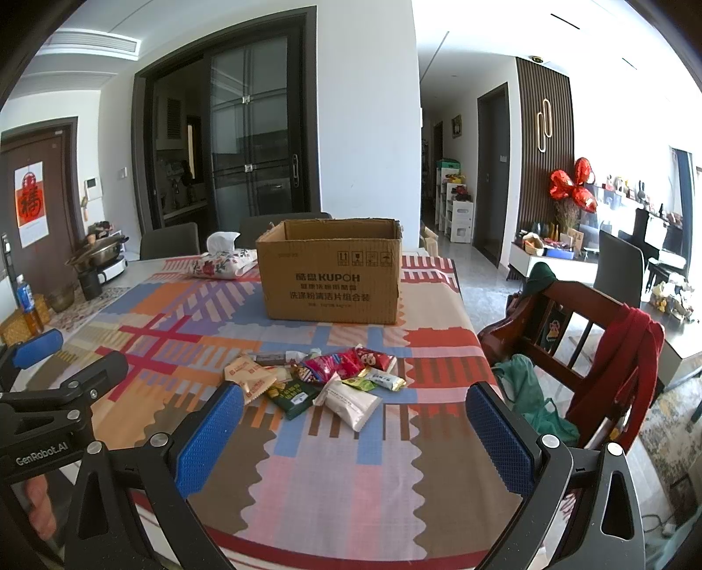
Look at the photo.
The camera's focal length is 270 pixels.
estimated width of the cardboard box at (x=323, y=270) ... 0.227 metres.
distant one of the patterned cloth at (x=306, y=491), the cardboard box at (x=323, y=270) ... The cardboard box.
